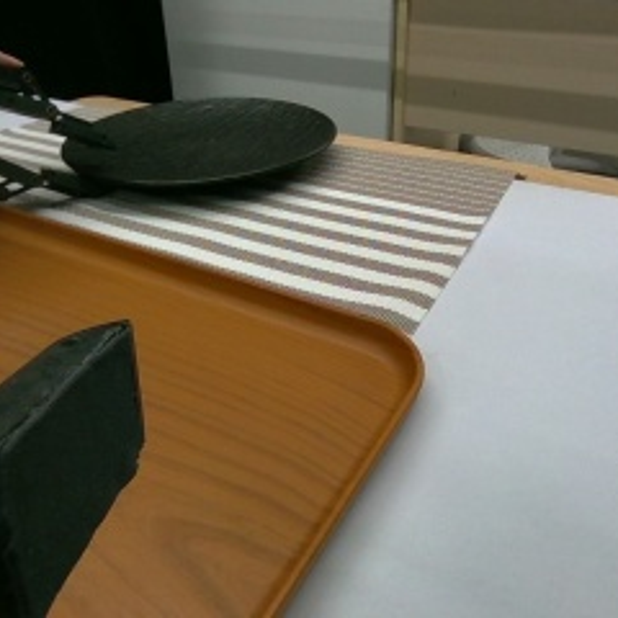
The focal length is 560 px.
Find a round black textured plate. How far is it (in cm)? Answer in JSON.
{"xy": [207, 140], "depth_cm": 46.3}
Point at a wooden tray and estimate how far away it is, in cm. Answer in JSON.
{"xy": [281, 379], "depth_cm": 22.9}
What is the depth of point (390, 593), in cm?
15.8
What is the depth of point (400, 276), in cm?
29.8
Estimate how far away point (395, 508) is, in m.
0.181
